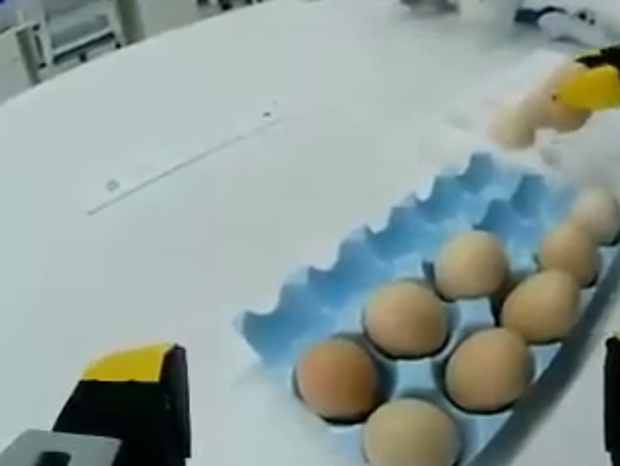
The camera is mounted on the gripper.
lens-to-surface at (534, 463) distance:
0.174m
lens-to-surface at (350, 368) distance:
0.190m
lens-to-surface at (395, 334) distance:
0.199m
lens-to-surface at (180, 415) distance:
0.091m
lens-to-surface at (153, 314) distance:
0.289m
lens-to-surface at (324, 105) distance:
0.484m
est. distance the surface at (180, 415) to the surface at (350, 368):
0.112m
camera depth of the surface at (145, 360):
0.100m
